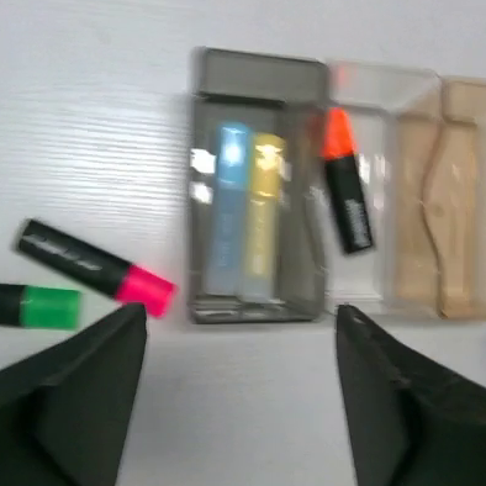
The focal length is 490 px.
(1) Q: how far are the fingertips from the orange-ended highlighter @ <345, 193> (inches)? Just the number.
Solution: 8.7
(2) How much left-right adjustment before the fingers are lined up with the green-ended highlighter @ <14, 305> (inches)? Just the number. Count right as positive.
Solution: -5.7
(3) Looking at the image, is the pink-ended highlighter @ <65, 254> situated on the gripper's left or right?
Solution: left
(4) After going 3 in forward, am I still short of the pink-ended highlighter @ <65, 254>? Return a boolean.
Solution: True
